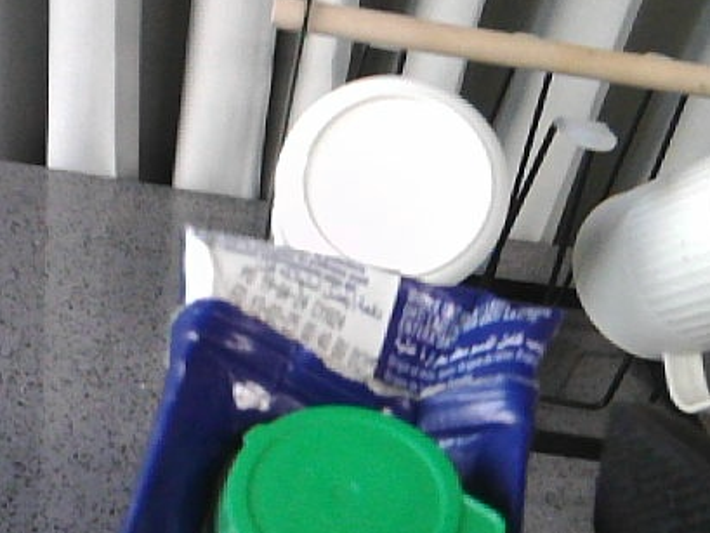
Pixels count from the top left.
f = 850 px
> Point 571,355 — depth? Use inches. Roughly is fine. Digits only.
18
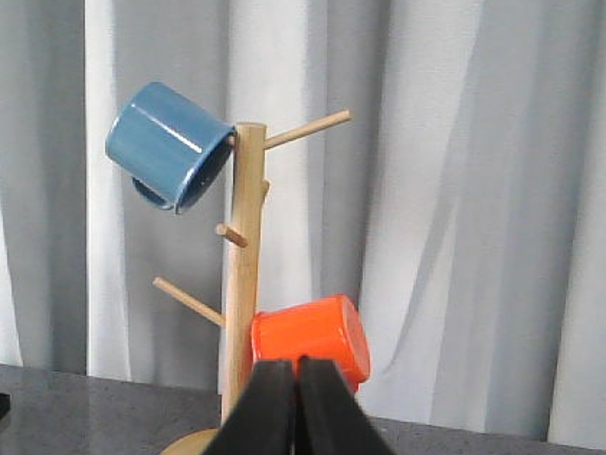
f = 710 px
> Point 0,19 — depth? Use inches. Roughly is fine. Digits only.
25
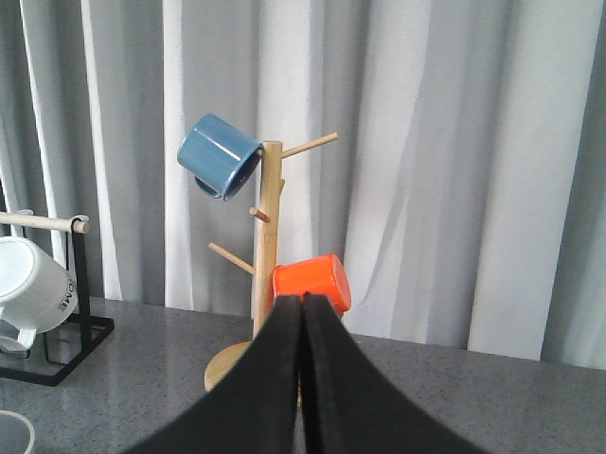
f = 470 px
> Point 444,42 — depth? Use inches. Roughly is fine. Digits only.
22
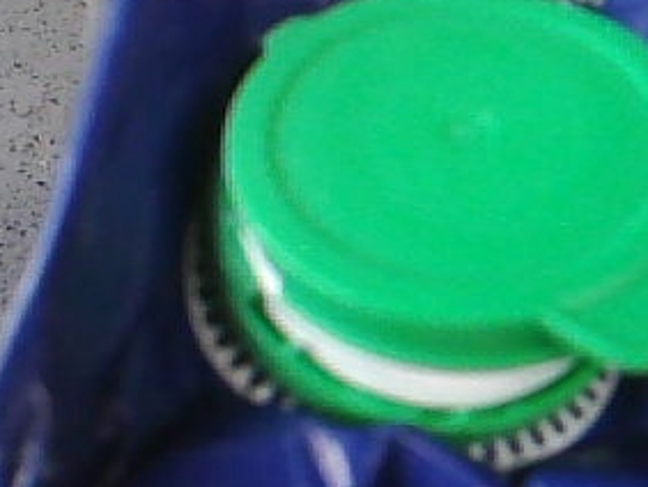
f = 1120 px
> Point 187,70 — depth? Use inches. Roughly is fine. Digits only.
3
